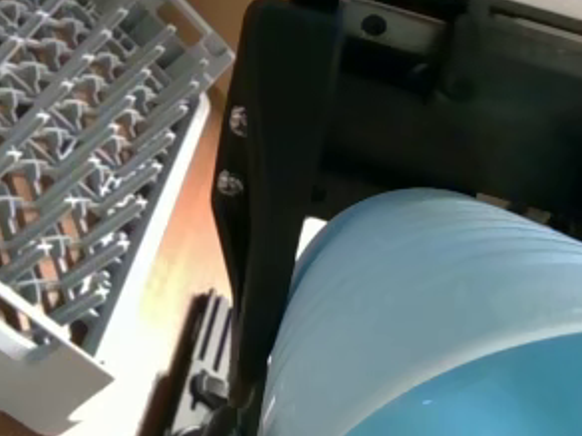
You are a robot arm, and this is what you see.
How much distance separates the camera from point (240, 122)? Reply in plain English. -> Estimated at 15.8 cm.
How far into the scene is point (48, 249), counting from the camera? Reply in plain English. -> Close to 52.0 cm.
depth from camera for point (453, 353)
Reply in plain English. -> The camera is 6.5 cm from point (453, 353).
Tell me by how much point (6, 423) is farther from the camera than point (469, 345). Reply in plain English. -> by 39.7 cm
